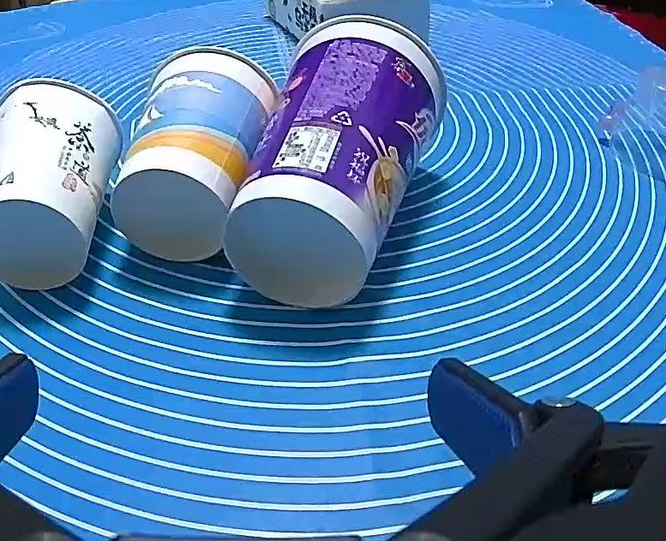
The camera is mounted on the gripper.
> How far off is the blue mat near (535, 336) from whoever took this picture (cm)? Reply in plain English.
About 23.0 cm.
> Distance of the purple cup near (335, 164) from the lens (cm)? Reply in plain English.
Depth: 21.7 cm.
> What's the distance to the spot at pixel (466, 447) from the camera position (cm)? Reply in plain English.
About 12.5 cm.
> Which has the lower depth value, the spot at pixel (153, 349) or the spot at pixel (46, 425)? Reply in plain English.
That's the spot at pixel (46, 425).
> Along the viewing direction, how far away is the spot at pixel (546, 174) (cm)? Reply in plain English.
Close to 32.1 cm.
